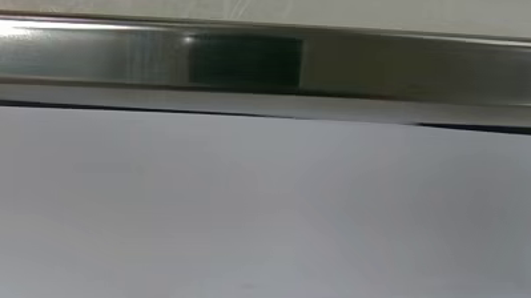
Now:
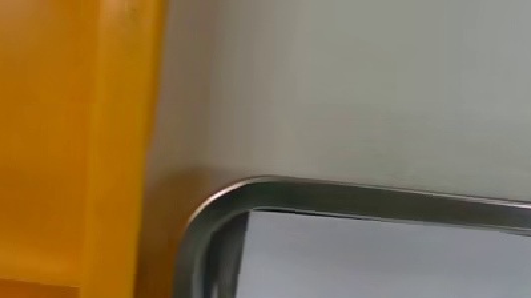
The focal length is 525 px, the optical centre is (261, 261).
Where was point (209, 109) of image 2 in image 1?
out of view
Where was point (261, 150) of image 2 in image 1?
out of view
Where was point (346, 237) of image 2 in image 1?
[120, 159]
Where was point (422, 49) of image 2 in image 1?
out of view
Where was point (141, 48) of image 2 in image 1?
out of view
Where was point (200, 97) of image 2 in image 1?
out of view
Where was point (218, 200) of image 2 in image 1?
out of view
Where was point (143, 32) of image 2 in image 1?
out of view
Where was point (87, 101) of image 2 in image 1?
out of view
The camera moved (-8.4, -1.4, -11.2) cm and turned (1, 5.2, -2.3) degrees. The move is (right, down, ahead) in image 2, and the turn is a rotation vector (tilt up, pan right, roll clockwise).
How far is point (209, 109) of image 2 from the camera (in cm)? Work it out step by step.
Match in image 1: out of view, so can't triangulate
Estimated depth ~ 21.6 cm
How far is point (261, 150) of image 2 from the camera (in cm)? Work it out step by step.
Match in image 1: out of view, so can't triangulate
Estimated depth ~ 22.3 cm
